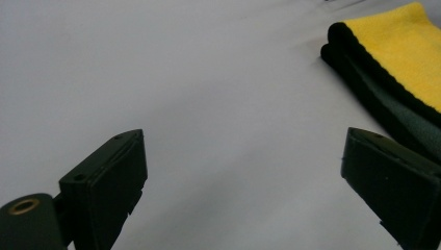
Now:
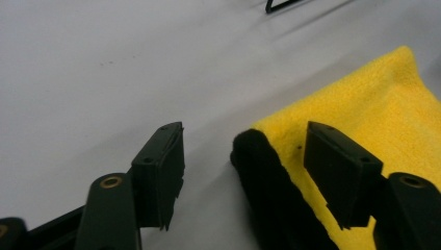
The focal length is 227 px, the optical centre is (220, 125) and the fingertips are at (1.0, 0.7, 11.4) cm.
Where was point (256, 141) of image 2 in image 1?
[345, 28]
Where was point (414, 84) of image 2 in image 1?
[425, 23]
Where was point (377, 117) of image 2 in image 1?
[403, 35]
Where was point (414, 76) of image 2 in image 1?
[425, 18]
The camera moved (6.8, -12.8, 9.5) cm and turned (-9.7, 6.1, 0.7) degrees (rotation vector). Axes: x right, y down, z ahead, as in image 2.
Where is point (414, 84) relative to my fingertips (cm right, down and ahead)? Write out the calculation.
Match in image 1: (425, 23)
Lens distortion: small
Corrected for the turn = (425, 23) rotated by (9.7, -6.1, -0.7) degrees = (399, -18)
Shift in y = -18 − 84 = -102 px
Pixels from centre = -18 − 125 = -143 px
Depth = (focal length × move down − pixels from centre × move ahead) / shift = (227 × (-12.8) − (-143) × 9.5) / (-102) = (-2905.6 − (-1358.5)) / (-102) = -1547.1 / (-102) = 15.2 cm
Right of the camera = (x − centre x) × depth / focal length = (414 − 220) × 15.2 / 227 = 13.0 cm
Down from the camera = (y − centre y) × depth / focal length = (84 − 125) × 15.2 / 227 = -2.7 cm
Offset = (right, down, depth) − fingertips = (13.0, -2.7, 15.2) − (1.0, 0.7, 11.4) = (12.0, -3.4, 3.8) cm
Between the fingers? no
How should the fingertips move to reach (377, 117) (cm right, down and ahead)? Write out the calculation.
Match in image 1: (403, 35)
Lens distortion: small
Corrected for the turn = (403, 35) rotated by (9.7, -6.1, -0.7) degrees = (378, -6)
Shift in y = -6 − 117 = -123 px
Pixels from centre = -6 − 125 = -131 px
Depth = (focal length × move down − pixels from centre × move ahead) / shift = (227 × (-12.8) − (-131) × 9.5) / (-123) = (-2905.6 − (-1244.5)) / (-123) = -1661.1 / (-123) = 13.5 cm
Right of the camera = (x − centre x) × depth / focal length = (377 − 220) × 13.5 / 227 = 9.3 cm
Down from the camera = (y − centre y) × depth / focal length = (117 − 125) × 13.5 / 227 = -0.5 cm
Offset = (right, down, depth) − fingertips = (9.3, -0.5, 13.5) − (1.0, 0.7, 11.4) = (8.3, -1.2, 2.1) cm
Between the fingers? no
